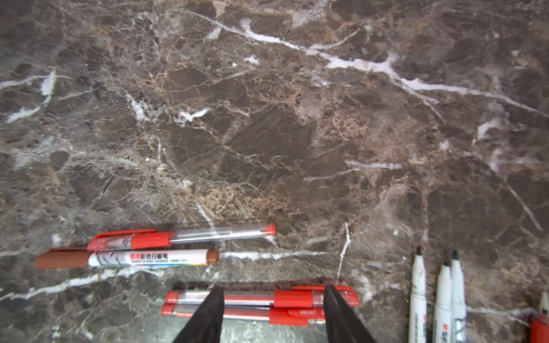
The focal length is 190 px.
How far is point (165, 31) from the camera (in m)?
0.174
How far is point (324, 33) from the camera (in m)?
0.172
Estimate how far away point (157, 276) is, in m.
0.158
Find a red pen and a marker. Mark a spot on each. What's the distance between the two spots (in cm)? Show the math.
Red pen: pixel (128, 239), depth ≈ 15.1 cm
Marker: pixel (418, 301), depth ≈ 14.6 cm
Offset in the image plane ≈ 22.8 cm
Depth offset = 15.1 - 14.6 = 0.5 cm
Total distance = sqrt(offset in the image plane^2 + depth offset^2) = sqrt(22.8^2 + 0.5^2) = 22.8 cm
